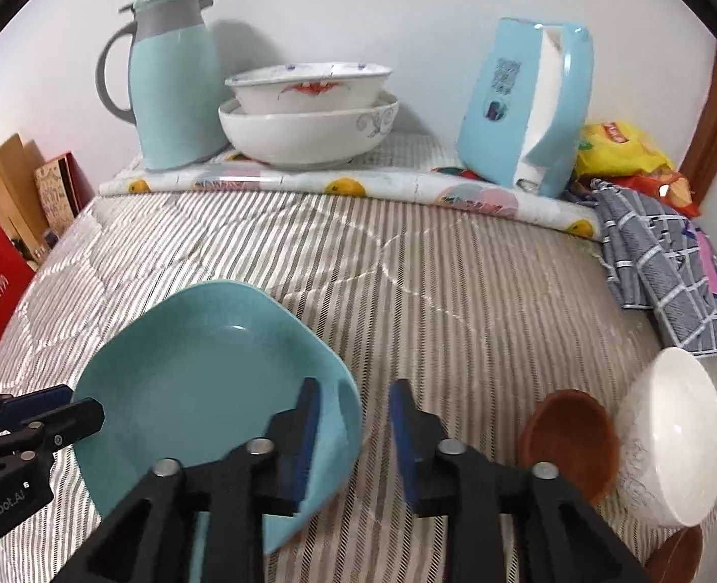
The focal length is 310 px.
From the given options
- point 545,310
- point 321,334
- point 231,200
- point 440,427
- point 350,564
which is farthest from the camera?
point 231,200

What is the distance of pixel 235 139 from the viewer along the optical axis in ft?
0.866

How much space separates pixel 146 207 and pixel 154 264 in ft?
0.362

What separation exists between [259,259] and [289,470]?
0.189m

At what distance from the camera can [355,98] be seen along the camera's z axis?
25.4 centimetres

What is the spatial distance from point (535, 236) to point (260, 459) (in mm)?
300

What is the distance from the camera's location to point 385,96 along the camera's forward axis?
1.002ft

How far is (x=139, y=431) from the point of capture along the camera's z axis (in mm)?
134

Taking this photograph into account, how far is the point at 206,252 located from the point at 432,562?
0.890ft

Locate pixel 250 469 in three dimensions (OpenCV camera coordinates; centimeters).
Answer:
(-2.7, 4.4, 6.5)

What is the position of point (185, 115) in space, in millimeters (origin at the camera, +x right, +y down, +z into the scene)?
(-203, -212, 285)

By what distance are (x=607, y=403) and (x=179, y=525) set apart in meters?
0.255

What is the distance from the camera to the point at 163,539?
0.130ft

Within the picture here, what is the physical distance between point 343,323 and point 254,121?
0.624 feet

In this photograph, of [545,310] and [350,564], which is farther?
[545,310]

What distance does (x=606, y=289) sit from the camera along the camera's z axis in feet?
0.765

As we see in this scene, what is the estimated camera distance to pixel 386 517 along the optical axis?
0.416 feet

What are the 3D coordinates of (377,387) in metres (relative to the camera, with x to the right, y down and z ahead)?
(0.011, 0.055, 0.174)

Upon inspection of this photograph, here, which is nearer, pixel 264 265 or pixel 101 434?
pixel 101 434

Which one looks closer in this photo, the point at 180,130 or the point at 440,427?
the point at 440,427

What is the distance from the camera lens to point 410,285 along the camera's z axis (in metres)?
0.223

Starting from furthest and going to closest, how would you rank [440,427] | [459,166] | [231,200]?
[459,166] > [231,200] > [440,427]

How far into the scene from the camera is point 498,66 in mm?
235
